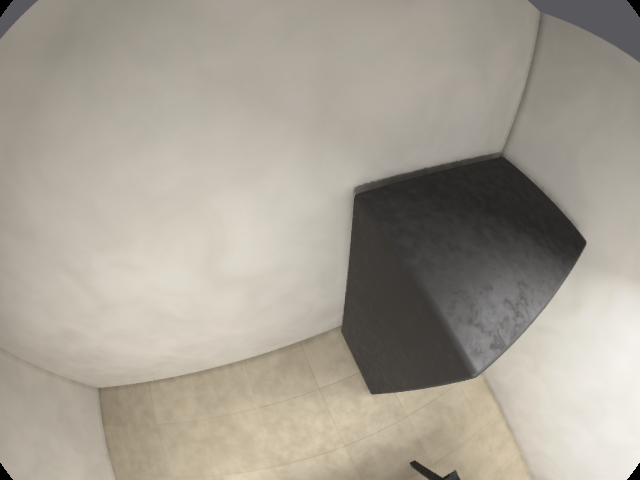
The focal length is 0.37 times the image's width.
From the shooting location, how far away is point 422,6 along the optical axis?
1.281 ft

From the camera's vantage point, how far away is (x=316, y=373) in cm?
190.3

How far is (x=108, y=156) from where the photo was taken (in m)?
0.413

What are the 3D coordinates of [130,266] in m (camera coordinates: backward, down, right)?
(-0.700, 0.103, -0.734)

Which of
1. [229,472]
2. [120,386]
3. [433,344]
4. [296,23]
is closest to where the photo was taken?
[296,23]

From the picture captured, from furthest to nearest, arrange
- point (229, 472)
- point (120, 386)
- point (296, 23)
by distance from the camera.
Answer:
point (120, 386), point (229, 472), point (296, 23)

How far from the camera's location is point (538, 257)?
59.1 cm

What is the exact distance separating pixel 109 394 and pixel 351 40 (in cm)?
369.9

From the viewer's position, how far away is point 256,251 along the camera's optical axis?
93.0 cm

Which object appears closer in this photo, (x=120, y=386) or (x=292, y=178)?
(x=292, y=178)

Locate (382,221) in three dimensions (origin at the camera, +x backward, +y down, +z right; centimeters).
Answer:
(-72.4, -5.8, 19.8)

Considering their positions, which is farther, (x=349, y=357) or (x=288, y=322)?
(x=349, y=357)

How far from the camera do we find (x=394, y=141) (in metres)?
0.768

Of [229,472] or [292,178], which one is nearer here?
[292,178]

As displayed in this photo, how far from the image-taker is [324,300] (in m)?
1.558

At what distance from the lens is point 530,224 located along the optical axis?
0.686 meters

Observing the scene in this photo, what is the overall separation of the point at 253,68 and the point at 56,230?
82.8 centimetres

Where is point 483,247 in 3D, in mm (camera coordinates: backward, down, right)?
(-638, 24, 533)

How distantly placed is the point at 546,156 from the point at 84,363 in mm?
3563

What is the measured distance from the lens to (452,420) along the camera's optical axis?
147.1cm

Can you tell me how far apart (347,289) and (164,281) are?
97.5 cm

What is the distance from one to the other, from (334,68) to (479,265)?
0.700 metres

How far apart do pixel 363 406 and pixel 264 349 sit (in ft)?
3.398
